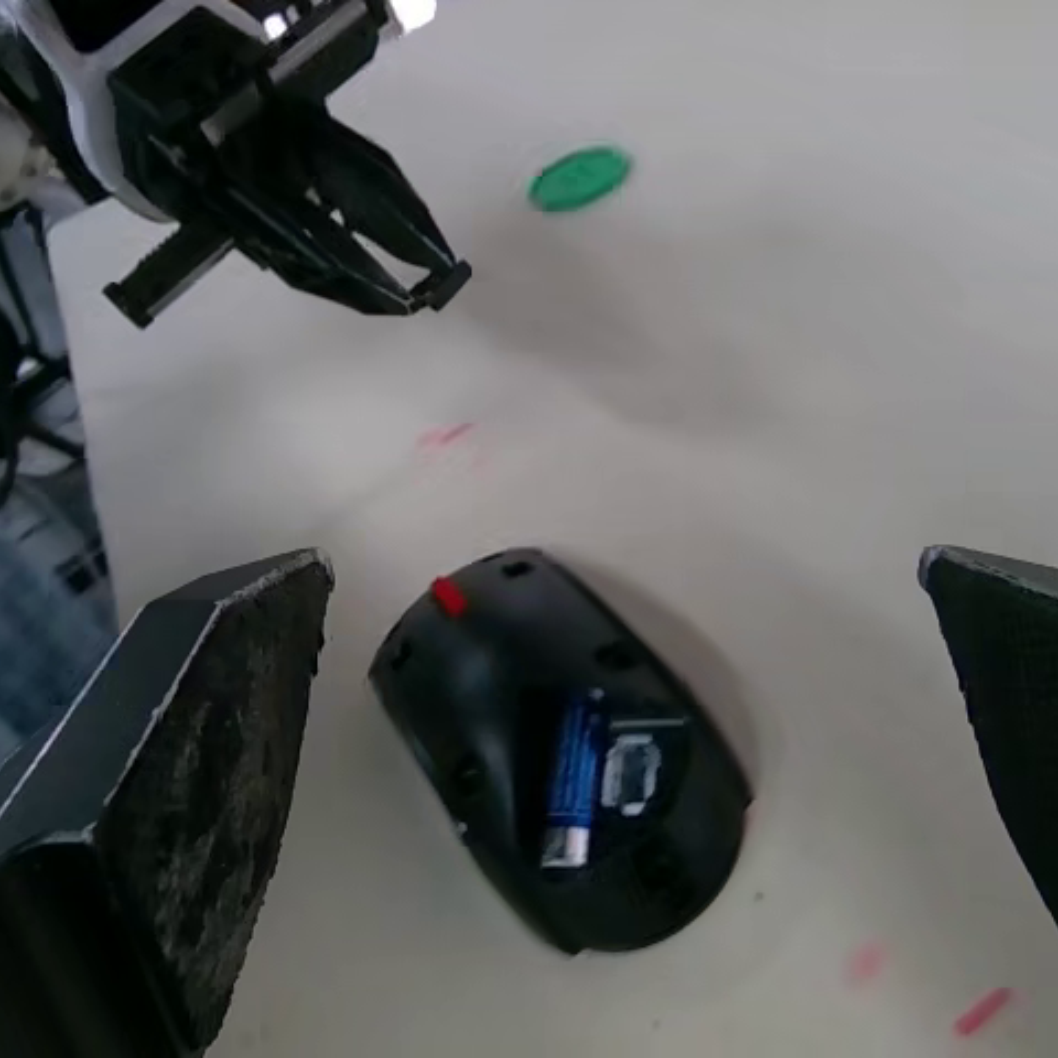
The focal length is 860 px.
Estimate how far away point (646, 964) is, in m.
0.173
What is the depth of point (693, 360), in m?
0.292
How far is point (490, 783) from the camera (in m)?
0.183
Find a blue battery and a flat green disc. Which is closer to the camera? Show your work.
Blue battery: at (578, 785), depth ≈ 18.1 cm
Flat green disc: at (578, 177), depth ≈ 40.5 cm
Depths: 18.1 < 40.5
Closer to the camera: blue battery
